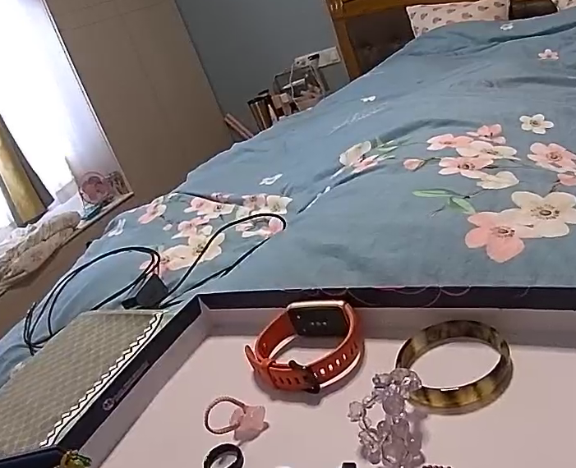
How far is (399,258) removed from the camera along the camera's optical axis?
508 millimetres

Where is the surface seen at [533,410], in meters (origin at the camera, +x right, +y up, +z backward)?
(0.117, -0.078, -0.207)

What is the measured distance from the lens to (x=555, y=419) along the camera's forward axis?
0.196 meters

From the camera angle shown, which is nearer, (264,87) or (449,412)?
(449,412)

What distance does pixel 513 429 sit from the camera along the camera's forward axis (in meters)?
0.201

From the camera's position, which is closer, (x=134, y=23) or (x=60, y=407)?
(x=60, y=407)

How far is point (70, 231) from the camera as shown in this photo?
2274mm

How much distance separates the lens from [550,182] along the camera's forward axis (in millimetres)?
565

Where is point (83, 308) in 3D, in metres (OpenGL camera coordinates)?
(-0.374, -0.121, -0.863)

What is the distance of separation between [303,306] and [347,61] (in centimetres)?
225.5

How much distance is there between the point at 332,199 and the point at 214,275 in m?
0.220

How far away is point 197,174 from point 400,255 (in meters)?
0.947

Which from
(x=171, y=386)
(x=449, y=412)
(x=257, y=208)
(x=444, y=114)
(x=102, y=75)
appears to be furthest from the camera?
(x=102, y=75)

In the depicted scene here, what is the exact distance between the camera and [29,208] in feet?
7.846

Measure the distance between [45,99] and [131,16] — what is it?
64.6cm

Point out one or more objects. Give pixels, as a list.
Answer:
- brown bangle (454, 370)
- black ring (221, 464)
- orange watch (308, 346)

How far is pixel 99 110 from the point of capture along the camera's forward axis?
2.411 m

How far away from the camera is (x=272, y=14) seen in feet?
8.411
